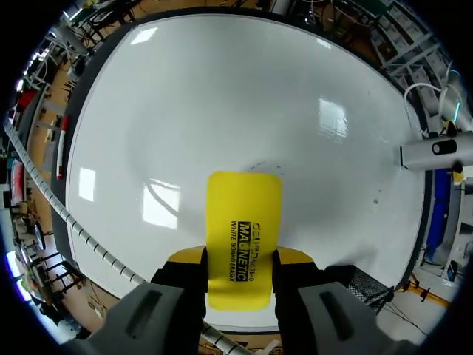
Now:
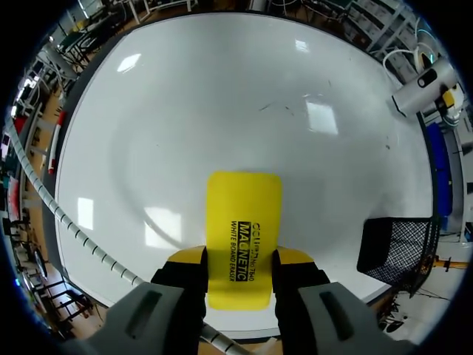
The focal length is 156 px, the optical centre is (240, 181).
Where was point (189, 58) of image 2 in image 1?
[189, 85]
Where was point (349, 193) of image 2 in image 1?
[317, 247]
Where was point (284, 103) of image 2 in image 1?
[277, 160]
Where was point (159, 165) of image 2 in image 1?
[159, 209]
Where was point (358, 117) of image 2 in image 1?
[353, 173]
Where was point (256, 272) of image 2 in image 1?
moved
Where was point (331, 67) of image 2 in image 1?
[343, 107]
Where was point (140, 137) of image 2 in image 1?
[142, 179]
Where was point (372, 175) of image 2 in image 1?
[347, 231]
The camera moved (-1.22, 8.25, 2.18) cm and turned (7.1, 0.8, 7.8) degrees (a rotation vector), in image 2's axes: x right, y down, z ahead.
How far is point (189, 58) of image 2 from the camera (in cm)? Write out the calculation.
Same point in image 1: (189, 85)
Lens distortion: too large to triangulate
Depth ≈ 16.4 cm
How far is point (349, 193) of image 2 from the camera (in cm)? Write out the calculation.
Same point in image 1: (317, 247)
Lens distortion: too large to triangulate
Depth ≈ 14.8 cm
